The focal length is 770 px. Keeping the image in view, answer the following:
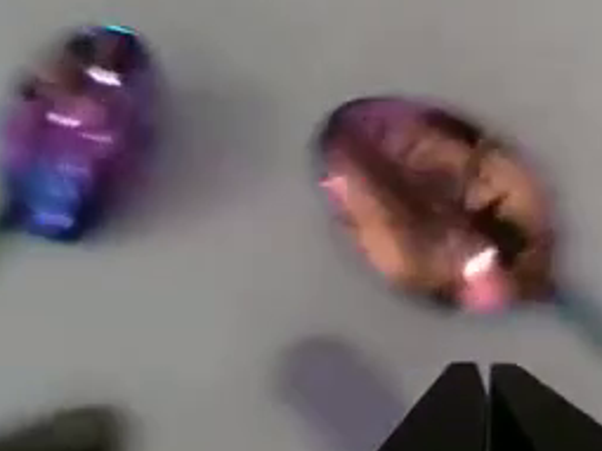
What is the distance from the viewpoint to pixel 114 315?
0.207m

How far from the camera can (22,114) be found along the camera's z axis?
7.50 inches

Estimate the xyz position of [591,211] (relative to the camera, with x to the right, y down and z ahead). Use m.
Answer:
(0.069, -0.003, 0.176)

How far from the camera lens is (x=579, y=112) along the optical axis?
0.586ft

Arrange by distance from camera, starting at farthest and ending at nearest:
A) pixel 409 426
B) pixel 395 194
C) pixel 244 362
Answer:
1. pixel 244 362
2. pixel 395 194
3. pixel 409 426

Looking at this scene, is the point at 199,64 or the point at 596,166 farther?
the point at 199,64

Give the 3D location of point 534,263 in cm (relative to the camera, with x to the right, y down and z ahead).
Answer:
(5.4, 0.9, 17.2)

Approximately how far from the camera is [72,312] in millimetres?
210

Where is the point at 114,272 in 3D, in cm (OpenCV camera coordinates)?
(-4.7, 1.3, 20.8)

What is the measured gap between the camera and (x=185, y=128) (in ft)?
0.673

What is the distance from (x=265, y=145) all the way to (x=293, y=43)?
0.087ft

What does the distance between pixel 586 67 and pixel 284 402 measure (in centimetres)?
11.1

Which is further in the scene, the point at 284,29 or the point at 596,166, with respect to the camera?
the point at 284,29

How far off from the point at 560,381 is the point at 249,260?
0.083 metres

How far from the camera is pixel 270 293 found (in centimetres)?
19.6

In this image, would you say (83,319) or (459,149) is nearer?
(459,149)

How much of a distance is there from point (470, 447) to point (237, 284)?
128 mm

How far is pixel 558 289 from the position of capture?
0.580 feet

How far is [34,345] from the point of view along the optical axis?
0.696ft

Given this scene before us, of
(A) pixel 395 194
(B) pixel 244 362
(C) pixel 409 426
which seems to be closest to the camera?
(C) pixel 409 426

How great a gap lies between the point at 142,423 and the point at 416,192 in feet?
0.307

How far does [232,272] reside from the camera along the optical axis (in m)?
0.199

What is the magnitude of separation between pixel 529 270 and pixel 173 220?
0.300 ft
